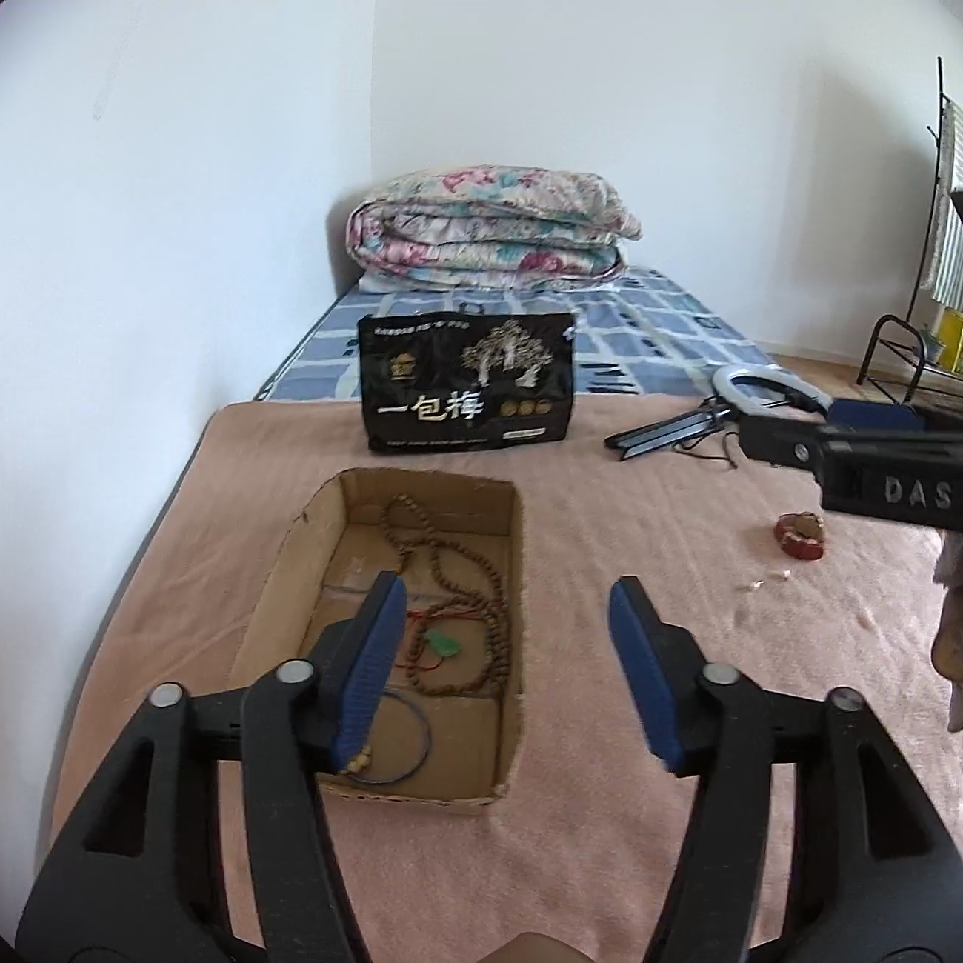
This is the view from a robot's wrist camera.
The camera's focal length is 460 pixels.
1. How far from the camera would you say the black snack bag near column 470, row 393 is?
48.7 centimetres
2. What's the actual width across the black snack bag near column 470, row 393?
15.1 centimetres
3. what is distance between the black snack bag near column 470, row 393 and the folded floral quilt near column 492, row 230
72.9 centimetres
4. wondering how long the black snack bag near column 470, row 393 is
23.2 centimetres
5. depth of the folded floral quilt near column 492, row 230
101.6 centimetres
